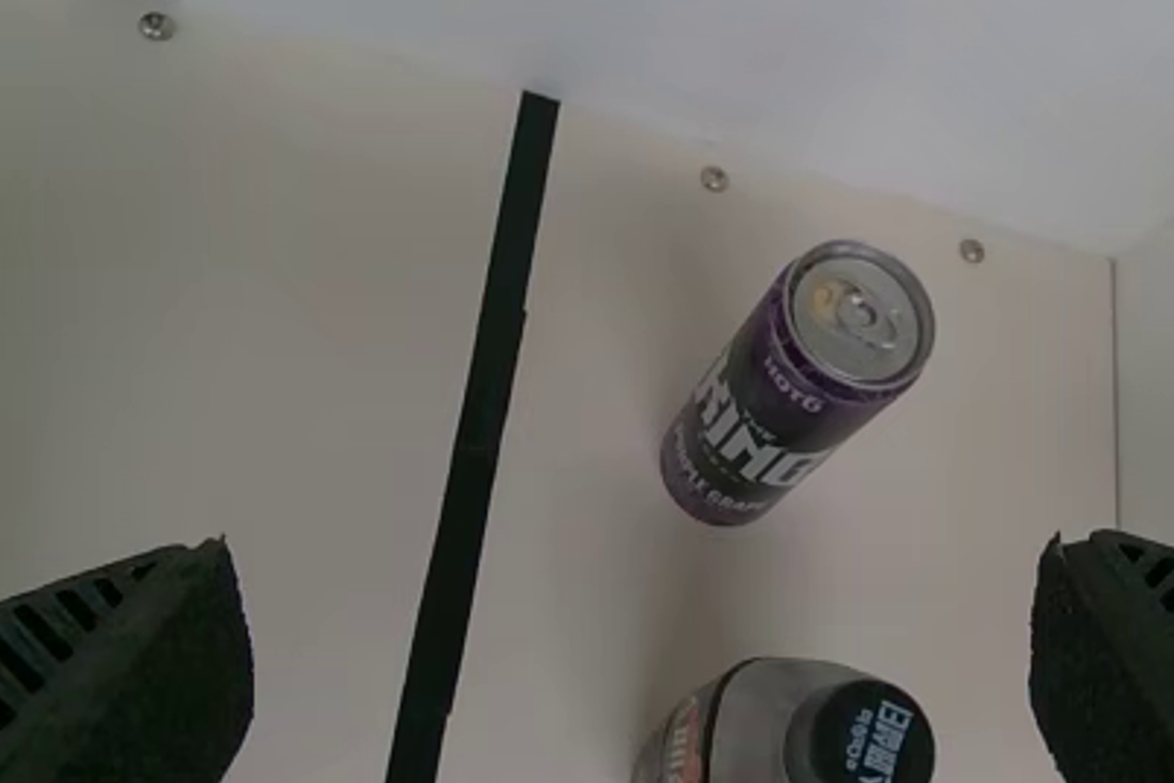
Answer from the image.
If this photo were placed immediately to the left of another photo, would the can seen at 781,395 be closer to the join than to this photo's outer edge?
yes
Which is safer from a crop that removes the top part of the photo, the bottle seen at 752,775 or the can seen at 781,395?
the bottle
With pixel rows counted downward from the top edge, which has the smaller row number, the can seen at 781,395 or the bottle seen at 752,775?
the can
